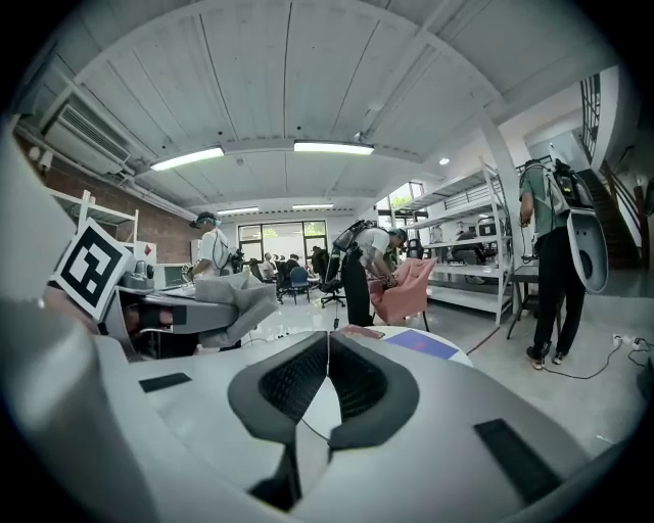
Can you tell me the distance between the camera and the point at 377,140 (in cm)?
220.2

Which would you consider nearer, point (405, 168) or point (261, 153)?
point (261, 153)

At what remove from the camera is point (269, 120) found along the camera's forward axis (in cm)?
161.4

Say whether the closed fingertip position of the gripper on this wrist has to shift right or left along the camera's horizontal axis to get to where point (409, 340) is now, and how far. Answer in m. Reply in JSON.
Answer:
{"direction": "right", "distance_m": 0.277}

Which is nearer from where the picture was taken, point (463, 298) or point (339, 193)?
point (463, 298)

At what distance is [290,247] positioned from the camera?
5204 millimetres

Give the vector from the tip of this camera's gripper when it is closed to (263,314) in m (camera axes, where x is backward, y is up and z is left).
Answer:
(-0.063, -0.016, 0.072)

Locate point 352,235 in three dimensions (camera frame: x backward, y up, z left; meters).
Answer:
(-1.641, 0.223, -0.244)

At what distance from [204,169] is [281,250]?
3.32 meters

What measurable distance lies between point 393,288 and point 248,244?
199.64 inches

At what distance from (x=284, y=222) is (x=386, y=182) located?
349.1 centimetres

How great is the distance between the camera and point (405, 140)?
2162mm

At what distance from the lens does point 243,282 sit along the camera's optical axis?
0.17 m

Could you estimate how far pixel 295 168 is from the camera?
116.50 inches

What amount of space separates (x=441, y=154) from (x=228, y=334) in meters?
3.65

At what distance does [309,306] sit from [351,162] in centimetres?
315.6

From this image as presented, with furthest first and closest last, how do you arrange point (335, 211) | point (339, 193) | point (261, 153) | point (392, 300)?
1. point (335, 211)
2. point (339, 193)
3. point (261, 153)
4. point (392, 300)

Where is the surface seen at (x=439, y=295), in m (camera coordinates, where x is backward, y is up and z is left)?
(-2.153, -0.640, -1.784)

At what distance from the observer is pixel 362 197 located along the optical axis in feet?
14.54

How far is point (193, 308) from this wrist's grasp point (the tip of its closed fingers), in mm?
123

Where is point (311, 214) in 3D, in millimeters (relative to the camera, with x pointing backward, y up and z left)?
(-5295, 1480, 636)

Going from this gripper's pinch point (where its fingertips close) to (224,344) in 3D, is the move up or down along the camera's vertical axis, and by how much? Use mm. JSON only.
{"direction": "down", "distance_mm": 48}

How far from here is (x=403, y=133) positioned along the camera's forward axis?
6.543ft

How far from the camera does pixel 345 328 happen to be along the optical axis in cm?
53.3

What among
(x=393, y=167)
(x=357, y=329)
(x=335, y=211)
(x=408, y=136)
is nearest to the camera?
(x=357, y=329)

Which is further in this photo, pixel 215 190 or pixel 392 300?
pixel 215 190

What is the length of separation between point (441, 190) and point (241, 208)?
197.28 inches
